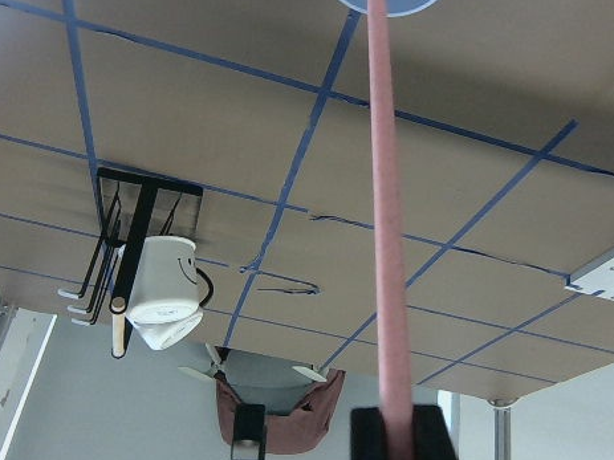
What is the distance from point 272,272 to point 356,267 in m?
0.15

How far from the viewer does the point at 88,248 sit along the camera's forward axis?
3.378 ft

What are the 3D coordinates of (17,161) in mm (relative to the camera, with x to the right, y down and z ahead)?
(-367, -88, 811)

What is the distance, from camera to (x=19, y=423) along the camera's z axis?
2291 millimetres

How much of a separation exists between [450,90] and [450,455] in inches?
19.14

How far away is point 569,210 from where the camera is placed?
0.72 meters

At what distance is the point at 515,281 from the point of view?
2.985ft

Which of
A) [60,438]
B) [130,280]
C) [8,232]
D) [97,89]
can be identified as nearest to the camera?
[97,89]

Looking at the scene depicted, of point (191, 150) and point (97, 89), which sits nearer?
point (97, 89)

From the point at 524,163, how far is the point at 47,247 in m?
0.78

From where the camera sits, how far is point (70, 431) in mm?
2319

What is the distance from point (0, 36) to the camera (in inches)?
23.75

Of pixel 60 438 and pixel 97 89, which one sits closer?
pixel 97 89

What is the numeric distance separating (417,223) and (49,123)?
1.502 ft

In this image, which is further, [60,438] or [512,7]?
[60,438]

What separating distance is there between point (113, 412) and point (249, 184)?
1.87 metres

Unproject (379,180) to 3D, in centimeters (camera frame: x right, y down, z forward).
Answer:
(2.2, -1.5, 18.6)

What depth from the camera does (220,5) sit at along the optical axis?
0.53 meters

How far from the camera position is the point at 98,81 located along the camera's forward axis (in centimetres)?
64.1

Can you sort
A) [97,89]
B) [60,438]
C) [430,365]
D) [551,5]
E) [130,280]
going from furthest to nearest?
1. [60,438]
2. [430,365]
3. [130,280]
4. [97,89]
5. [551,5]

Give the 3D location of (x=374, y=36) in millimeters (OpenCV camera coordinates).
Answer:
(25, -72, 228)

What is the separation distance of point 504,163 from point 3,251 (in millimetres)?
861

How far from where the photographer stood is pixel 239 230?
0.89 m
